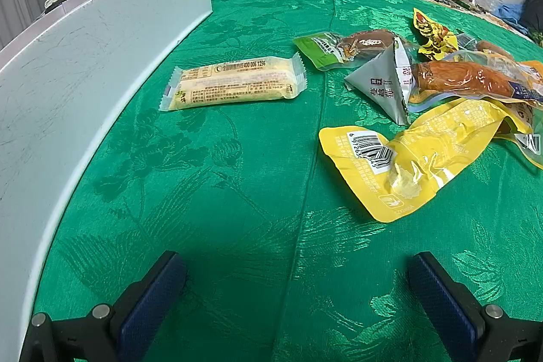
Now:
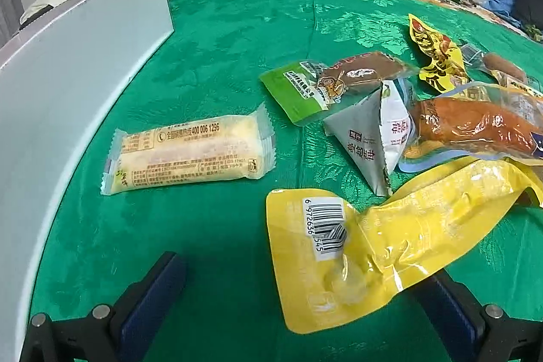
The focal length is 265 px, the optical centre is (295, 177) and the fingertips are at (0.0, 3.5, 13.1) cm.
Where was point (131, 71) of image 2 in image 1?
[179, 37]
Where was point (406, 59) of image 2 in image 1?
[409, 40]
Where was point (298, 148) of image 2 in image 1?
[321, 85]
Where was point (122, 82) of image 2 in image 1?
[172, 43]
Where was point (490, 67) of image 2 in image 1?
[481, 50]
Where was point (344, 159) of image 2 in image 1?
[358, 95]
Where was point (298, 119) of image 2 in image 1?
[321, 66]
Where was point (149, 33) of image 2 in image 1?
[193, 10]
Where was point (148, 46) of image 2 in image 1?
[192, 19]
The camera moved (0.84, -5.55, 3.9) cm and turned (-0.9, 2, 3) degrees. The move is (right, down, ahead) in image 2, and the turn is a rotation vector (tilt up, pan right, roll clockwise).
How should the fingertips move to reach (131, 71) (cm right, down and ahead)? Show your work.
Same point in image 1: (179, 37)
Lens distortion: too large to triangulate
Estimated depth ≈ 20.4 cm
Right of the camera ≈ -15.7 cm
Down from the camera ≈ -10.1 cm
From the fingertips = (right, down, depth) - fingertips = (-15.7, -10.1, 20.4) - (0.0, 3.5, 13.1) = (-15.7, -13.6, 7.3) cm
Would the fingertips close on that exact spot? no
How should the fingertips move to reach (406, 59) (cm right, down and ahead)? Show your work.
Same point in image 1: (409, 40)
Lens distortion: too large to triangulate
Estimated depth ≈ 21.8 cm
Right of the camera ≈ 10.5 cm
Down from the camera ≈ -11.2 cm
From the fingertips = (right, down, depth) - fingertips = (10.5, -11.2, 21.8) - (0.0, 3.5, 13.1) = (10.5, -14.7, 8.7) cm
Would the fingertips close on that exact spot? no
